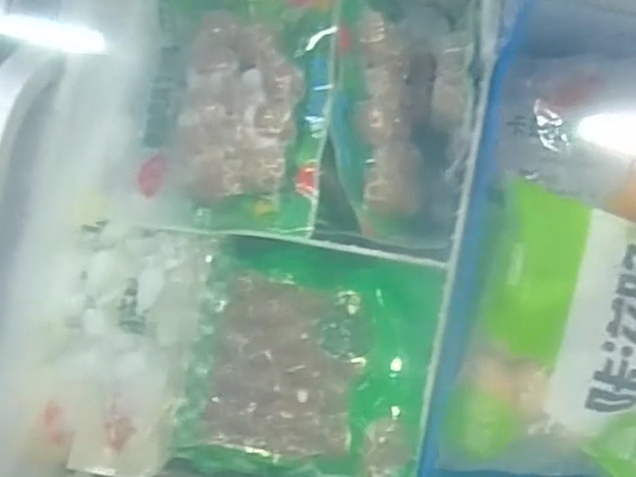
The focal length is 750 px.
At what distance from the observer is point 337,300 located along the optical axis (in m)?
0.576

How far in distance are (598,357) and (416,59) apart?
273 millimetres

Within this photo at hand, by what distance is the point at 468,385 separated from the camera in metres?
0.555

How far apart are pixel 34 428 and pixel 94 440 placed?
0.045 meters

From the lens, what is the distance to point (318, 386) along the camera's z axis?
0.567 m

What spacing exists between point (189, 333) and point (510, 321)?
0.234m

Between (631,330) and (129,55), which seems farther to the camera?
(129,55)

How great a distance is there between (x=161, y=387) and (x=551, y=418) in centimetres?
28.9

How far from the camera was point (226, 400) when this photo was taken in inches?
21.75

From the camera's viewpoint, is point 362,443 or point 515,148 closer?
point 362,443

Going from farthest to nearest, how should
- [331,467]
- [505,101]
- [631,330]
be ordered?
[505,101], [331,467], [631,330]

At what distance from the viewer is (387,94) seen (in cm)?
58.2

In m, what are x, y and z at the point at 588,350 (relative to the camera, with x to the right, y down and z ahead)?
(0.189, 0.078, 0.526)

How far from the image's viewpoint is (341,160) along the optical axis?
1.854 feet

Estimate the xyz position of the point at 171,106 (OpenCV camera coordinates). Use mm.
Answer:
(-113, -101, 580)

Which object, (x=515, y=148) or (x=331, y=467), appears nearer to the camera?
(x=331, y=467)

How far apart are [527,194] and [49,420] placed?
384mm

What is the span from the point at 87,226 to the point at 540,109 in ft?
1.307

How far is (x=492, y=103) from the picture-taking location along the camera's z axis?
1.947ft

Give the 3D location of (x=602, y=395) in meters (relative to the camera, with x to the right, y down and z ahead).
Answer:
(0.198, 0.109, 0.522)

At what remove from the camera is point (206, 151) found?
0.546 meters

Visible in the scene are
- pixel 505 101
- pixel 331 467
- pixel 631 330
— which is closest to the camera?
pixel 631 330

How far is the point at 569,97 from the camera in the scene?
67.1 cm
